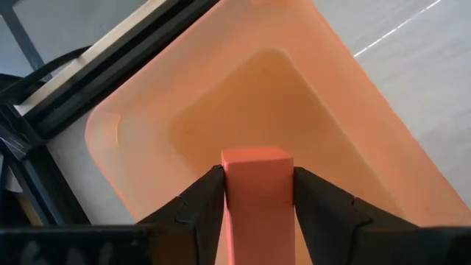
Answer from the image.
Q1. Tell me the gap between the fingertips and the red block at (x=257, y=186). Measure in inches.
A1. Estimated at 0.5 inches.

